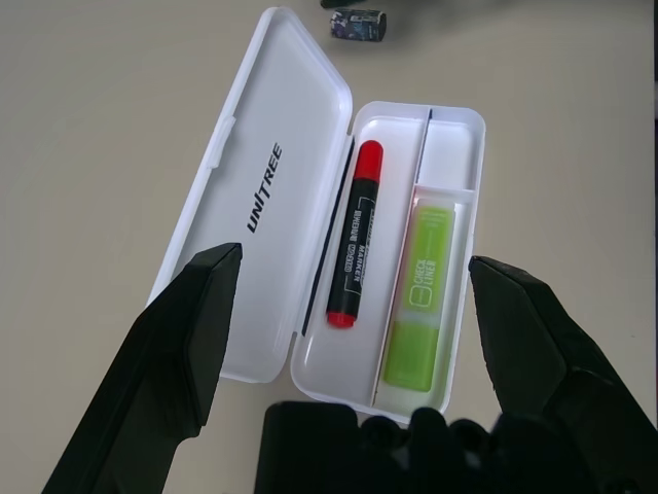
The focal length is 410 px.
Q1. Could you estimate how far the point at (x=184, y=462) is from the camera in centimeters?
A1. about 22.9cm

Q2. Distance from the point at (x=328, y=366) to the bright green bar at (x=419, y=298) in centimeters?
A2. about 6.4cm

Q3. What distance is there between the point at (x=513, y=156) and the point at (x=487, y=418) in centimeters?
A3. about 16.1cm

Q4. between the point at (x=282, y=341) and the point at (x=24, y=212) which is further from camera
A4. the point at (x=24, y=212)

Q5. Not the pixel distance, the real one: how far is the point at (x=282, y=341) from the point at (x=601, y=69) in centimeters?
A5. about 27.6cm

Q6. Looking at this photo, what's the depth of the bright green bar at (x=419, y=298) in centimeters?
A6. about 22.8cm

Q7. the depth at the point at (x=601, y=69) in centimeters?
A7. about 27.3cm

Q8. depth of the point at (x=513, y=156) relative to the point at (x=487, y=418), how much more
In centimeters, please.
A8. about 5.4cm

